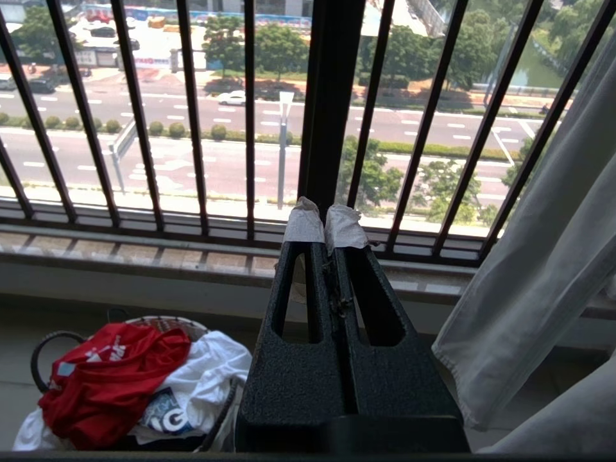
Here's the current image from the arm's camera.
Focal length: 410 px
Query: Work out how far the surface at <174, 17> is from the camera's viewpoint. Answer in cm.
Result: The camera is 79.0 centimetres from the surface at <174, 17>.
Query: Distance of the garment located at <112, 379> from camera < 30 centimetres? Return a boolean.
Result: false
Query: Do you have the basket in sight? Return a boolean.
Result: true
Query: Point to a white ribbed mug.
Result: I can't see the white ribbed mug here.
